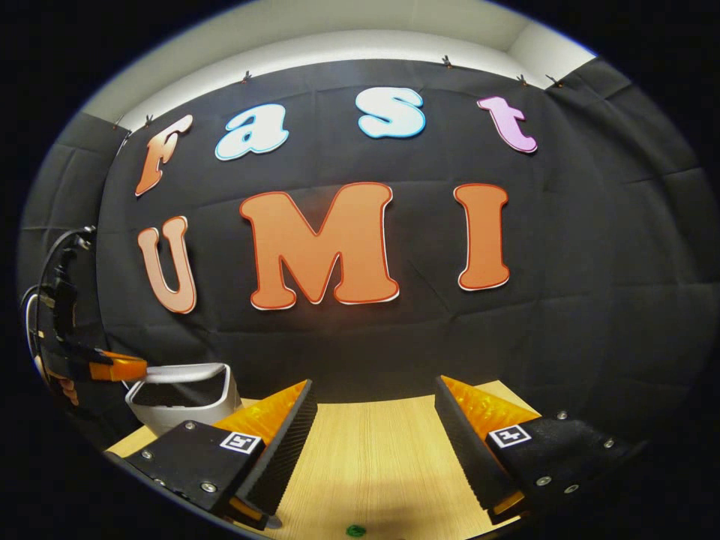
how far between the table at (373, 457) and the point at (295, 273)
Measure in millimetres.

523 millimetres

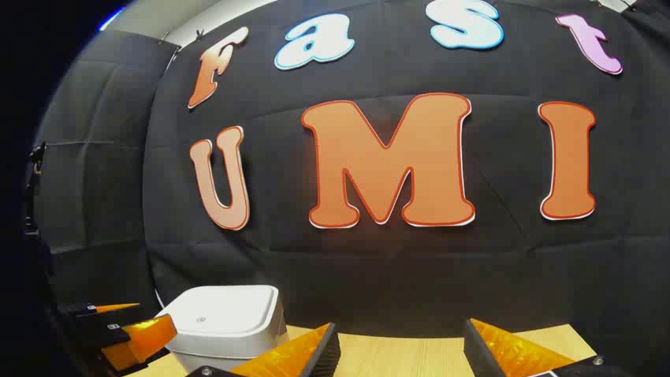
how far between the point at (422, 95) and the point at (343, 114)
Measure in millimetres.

181 millimetres

